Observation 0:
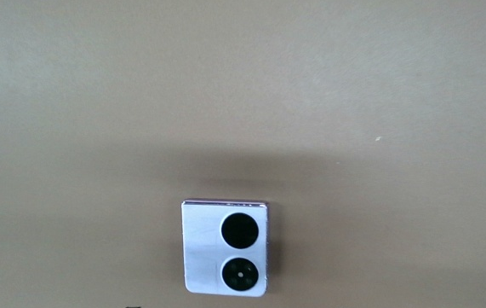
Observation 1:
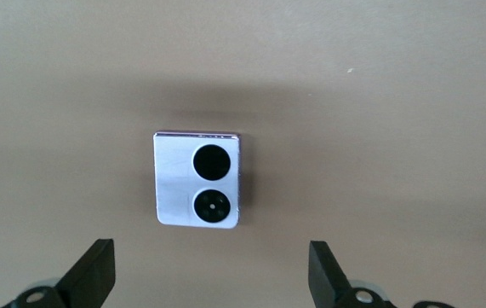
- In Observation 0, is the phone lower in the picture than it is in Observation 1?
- yes
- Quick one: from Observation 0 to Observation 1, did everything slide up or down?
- up
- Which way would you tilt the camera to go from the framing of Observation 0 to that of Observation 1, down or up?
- down
